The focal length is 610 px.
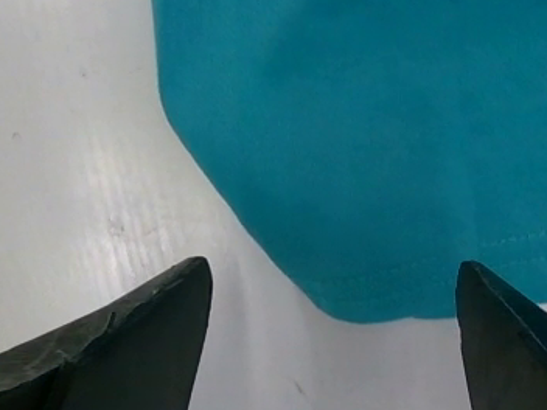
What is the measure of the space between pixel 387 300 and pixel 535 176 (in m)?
0.059

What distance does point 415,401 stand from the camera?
8.02 inches

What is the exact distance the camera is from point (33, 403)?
0.074 m

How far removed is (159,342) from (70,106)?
0.094 meters

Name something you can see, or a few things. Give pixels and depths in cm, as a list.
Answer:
- t-shirt (498, 30): 16.1 cm

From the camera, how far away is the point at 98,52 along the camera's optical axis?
178mm

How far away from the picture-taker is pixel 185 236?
193 millimetres

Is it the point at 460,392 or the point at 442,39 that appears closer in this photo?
the point at 442,39

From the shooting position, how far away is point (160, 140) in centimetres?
18.4

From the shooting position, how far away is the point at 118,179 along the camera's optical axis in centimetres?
18.9

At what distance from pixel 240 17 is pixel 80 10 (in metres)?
0.045

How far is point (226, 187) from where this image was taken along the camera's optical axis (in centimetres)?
18.3

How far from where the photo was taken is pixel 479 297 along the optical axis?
117 millimetres

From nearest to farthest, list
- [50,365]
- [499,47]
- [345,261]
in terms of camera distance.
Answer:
[50,365] → [499,47] → [345,261]

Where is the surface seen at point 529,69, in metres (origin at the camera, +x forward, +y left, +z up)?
(0.164, -0.072, 0.038)

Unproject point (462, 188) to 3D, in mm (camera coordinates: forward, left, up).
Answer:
(176, -56, 5)

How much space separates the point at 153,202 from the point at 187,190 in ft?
0.037

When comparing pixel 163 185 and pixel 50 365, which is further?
pixel 163 185
